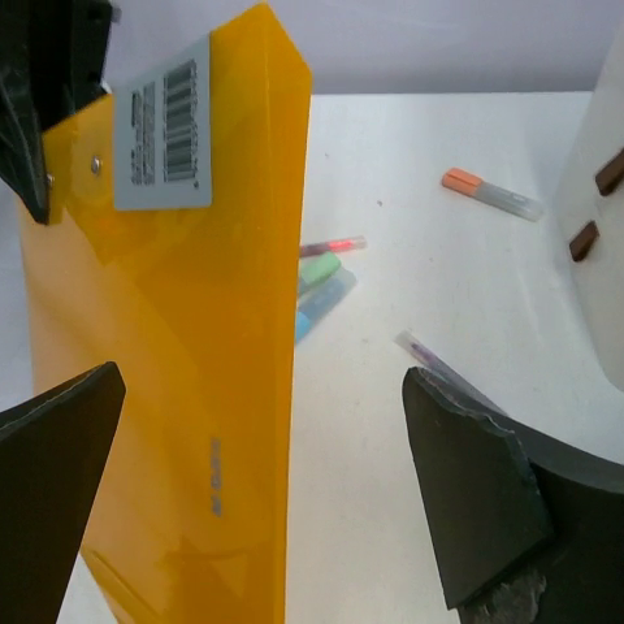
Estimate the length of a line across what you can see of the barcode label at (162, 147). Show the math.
Actual span ≈ 4.1 cm
Edge pixels: (162, 65), (162, 208)
Span in the image = 208 − 65 = 143 px
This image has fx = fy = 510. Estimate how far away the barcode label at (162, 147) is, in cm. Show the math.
Distance = focal length × actual span / span in the image = 510 × 4.1 / 143 = 14.6 cm
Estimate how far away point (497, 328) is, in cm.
47.1
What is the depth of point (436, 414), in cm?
11.9
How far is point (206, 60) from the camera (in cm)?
12.9
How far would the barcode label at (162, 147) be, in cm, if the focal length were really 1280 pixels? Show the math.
Distance = focal length × actual span / span in the image = 1280 × 4.1 / 143 = 36.7 cm
